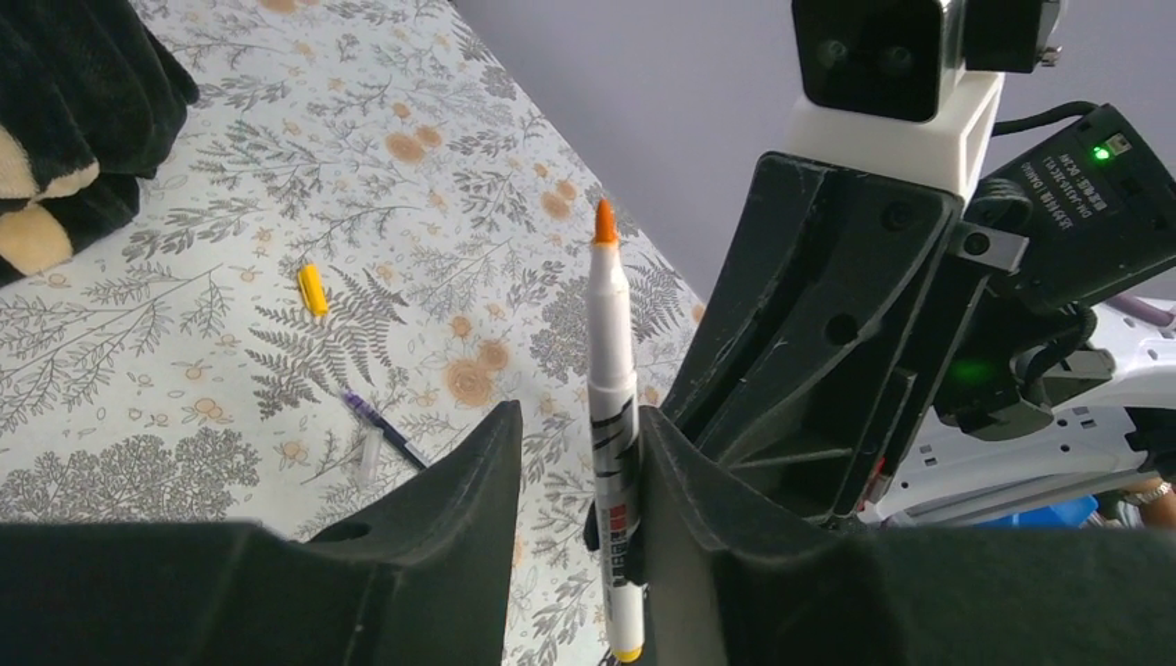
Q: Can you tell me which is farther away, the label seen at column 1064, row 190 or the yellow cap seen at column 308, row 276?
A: Comparing how far the label seen at column 1064, row 190 and the yellow cap seen at column 308, row 276 are from the camera, the farther is the yellow cap.
